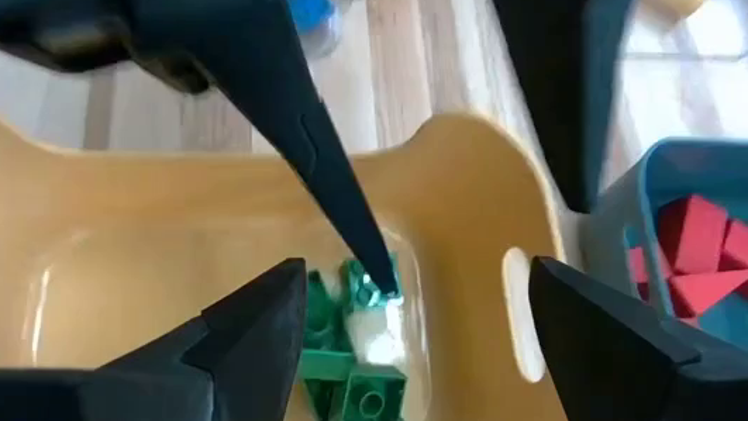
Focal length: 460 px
<question>To reach the yellow tray near (80,247) from the image centre, should the gripper move towards or away from the image's right edge?</question>
<answer>Away from</answer>
<question>To set a cup down right next to the yellow tray near (80,247), which side of the image should it go on, right or left?</question>
<answer>Left</answer>
